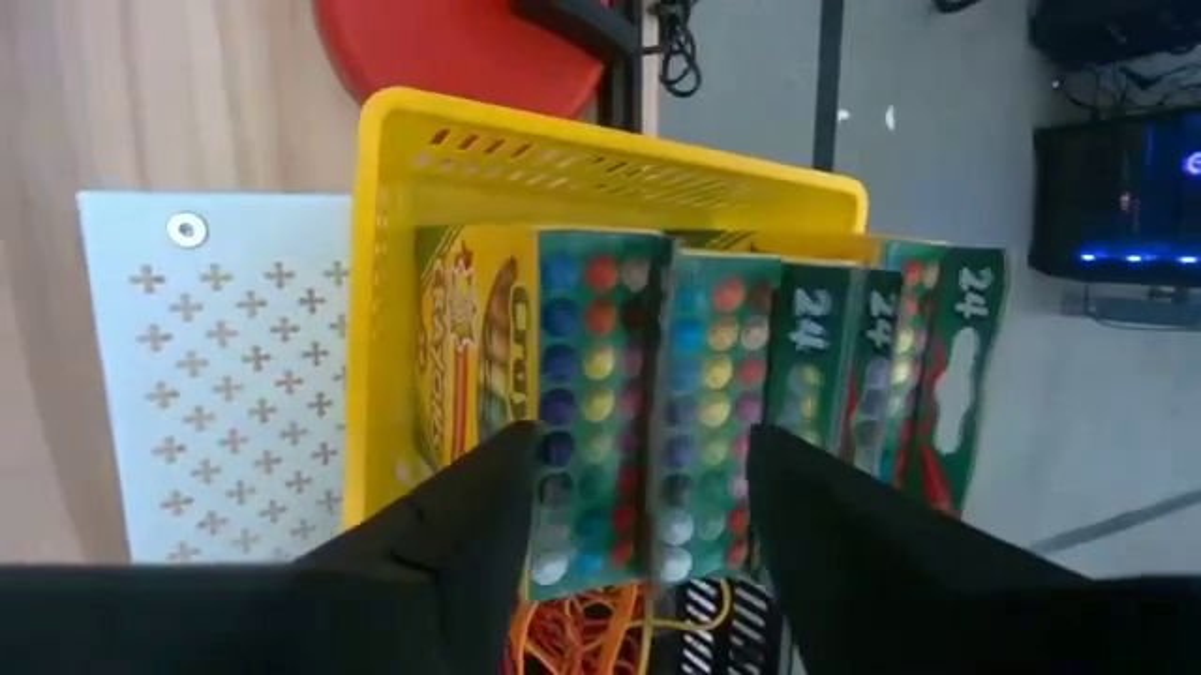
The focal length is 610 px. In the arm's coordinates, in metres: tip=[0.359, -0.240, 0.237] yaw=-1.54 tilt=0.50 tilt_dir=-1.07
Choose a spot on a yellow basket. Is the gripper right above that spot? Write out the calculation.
Yellow basket: at (406, 282)
Spot straight below the gripper: (626, 429)
Gap right in the picture ≈ -0.031 m
Gap up in the picture ≈ 0.027 m
Picture right, in the arm's axes = (cos(yaw), sin(yaw)) = (cos(-1.54), sin(-1.54)) = (0.031, -1.000)
Picture up, in the arm's axes = (-sin(yaw), cos(yaw)) = (1.000, 0.031)
Move = gap right × picture right + gap up × picture up = -0.031 × (0.031, -1.000) + 0.027 × (1.000, 0.031) = (0.026, 0.032) m
Target = tip + move = (0.359, -0.240) + (0.026, 0.032) = (0.385, -0.208) m
Distance to move = √(0.026² + 0.032²) = 0.041 m
Lined up (within 0.02 m)? 0.041 ≥ 0.02, so no
